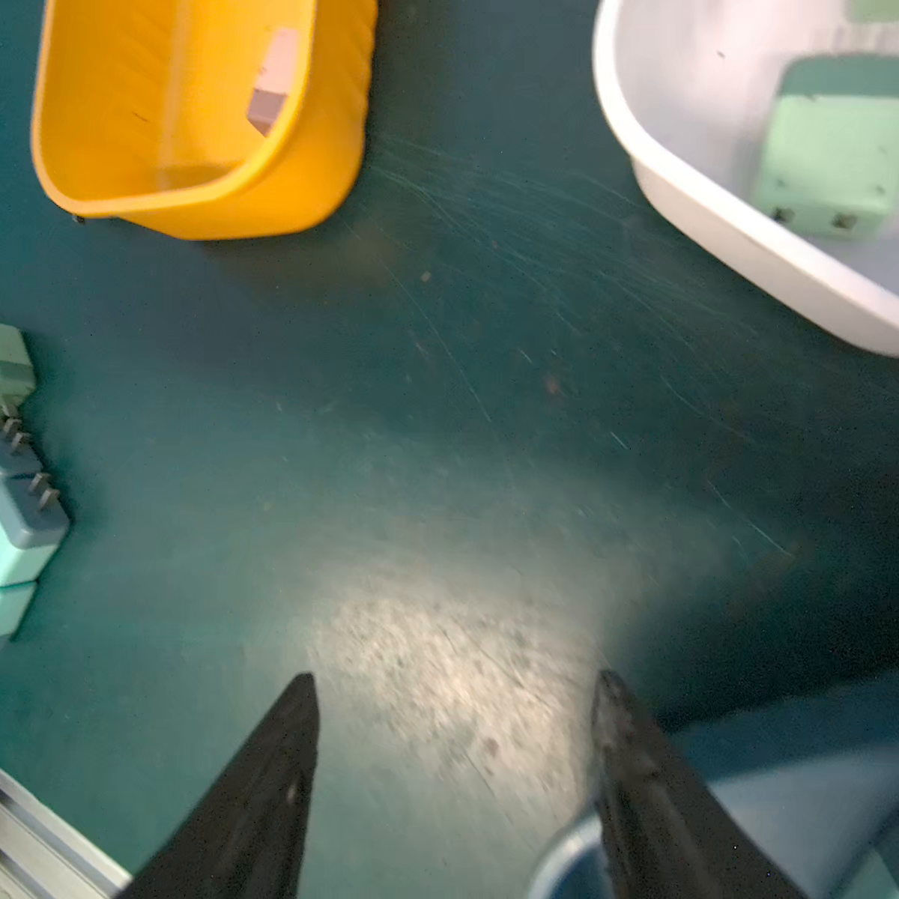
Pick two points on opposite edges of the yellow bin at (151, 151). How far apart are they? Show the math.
True size ~ 16.9 cm
Edge pixels: (32, 119), (363, 119)
Size in the image = 363 - 32 = 331 px
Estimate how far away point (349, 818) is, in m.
0.233
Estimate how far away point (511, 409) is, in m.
0.221
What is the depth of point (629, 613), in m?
0.198
